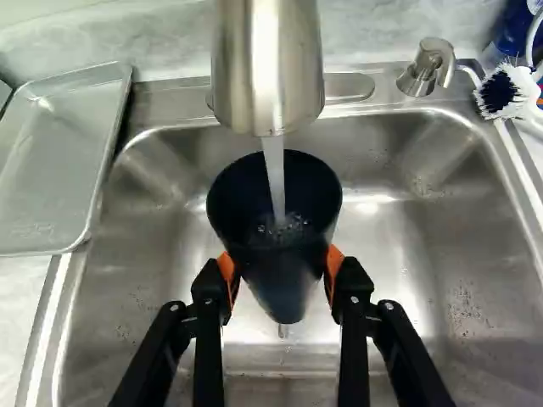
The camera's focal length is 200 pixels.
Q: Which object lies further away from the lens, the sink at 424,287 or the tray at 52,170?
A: The sink.
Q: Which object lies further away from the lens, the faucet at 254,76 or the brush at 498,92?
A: The brush.
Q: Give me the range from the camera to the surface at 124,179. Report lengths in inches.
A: 12 in.
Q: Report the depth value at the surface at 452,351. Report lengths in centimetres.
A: 32 cm.
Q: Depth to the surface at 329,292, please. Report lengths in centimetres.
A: 15 cm.
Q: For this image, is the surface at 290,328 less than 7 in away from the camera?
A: No.
